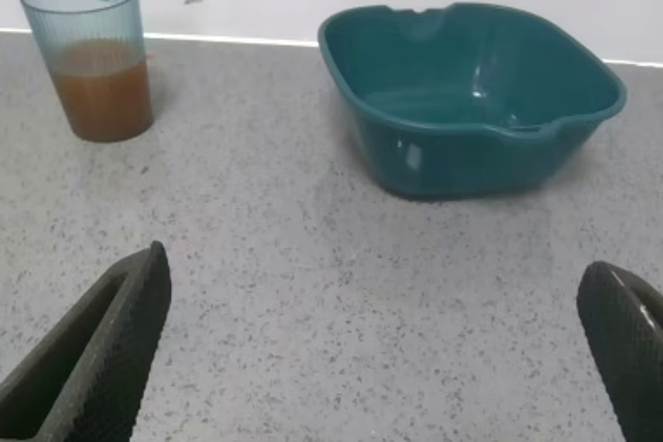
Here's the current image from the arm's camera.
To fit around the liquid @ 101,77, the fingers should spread 7 centimeters.
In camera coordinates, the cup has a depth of 41 centimeters.
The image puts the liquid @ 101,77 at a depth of 43 centimeters.
